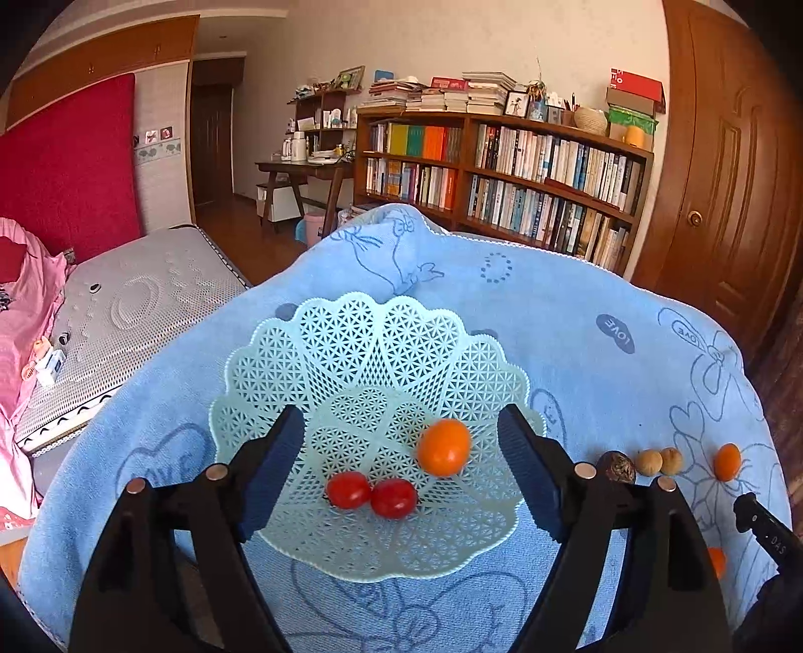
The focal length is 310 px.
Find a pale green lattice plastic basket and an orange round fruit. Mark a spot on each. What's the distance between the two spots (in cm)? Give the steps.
Pale green lattice plastic basket: at (351, 342), depth ≈ 25.9 cm
Orange round fruit: at (444, 446), depth ≈ 19.0 cm
Gap in the image plane ≈ 9.6 cm
Depth gap = 25.9 − 19.0 = 6.9 cm
Straight-line distance = √(gap in the image plane² + depth gap²) = √(9.6² + 6.9²) = 11.8 cm
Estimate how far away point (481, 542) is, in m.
0.132
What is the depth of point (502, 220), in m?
1.298
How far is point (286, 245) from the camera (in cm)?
247.0
